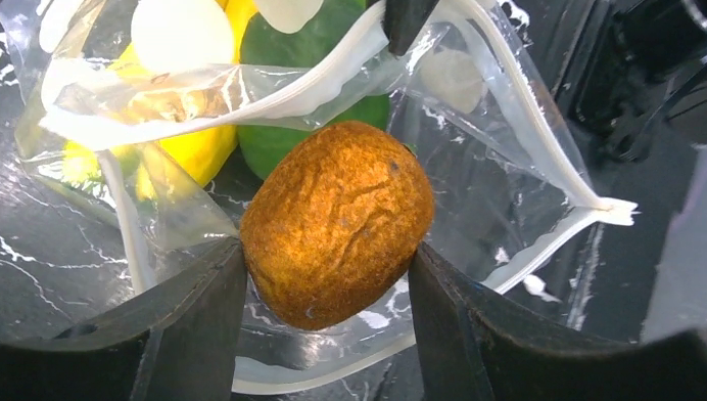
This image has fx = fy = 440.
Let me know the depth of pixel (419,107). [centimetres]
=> 29.8 centimetres
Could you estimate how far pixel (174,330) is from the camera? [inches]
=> 3.1 inches
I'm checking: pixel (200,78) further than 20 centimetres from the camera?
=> nope
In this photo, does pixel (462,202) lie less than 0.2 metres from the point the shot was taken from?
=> nope
